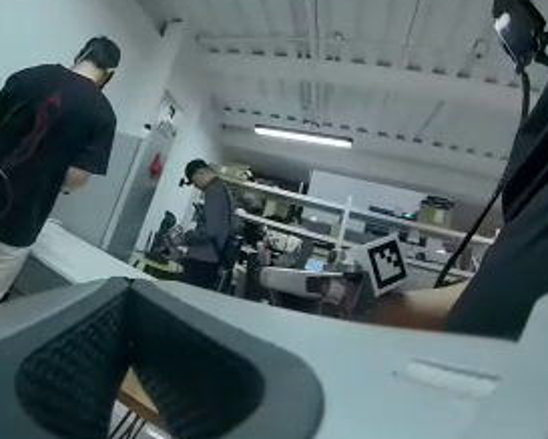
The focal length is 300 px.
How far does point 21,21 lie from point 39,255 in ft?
4.420

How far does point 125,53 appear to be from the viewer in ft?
6.467

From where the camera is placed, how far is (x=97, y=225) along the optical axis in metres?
1.606

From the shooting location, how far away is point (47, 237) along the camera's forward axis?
118.2cm

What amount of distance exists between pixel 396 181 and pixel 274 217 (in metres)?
1.763

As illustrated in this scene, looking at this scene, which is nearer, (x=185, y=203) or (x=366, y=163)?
(x=185, y=203)

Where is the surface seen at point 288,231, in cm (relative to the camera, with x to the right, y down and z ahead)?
(17.2, 14.8, 405.0)

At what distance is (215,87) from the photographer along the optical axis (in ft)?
12.459

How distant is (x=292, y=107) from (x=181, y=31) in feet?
6.391

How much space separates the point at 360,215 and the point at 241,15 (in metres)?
2.839

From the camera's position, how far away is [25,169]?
72.5cm

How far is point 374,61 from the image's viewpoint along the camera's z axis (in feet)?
8.834

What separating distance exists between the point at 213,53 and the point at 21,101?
2.659 metres

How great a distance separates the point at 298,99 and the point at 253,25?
4.634 ft

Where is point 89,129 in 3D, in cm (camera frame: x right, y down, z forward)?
(-60.2, -28.8, 85.3)

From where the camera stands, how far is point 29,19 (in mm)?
1035

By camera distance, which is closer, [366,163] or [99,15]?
[99,15]

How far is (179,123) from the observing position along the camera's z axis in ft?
9.265

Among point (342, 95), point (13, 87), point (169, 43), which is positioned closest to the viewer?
point (13, 87)

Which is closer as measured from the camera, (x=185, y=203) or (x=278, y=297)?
(x=278, y=297)

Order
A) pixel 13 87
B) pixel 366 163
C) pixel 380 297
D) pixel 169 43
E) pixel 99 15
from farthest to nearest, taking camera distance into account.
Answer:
pixel 366 163
pixel 169 43
pixel 99 15
pixel 13 87
pixel 380 297

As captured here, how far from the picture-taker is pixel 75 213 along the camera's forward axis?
1.600 m

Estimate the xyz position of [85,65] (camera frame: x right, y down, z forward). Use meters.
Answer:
(-0.684, -0.583, 0.889)
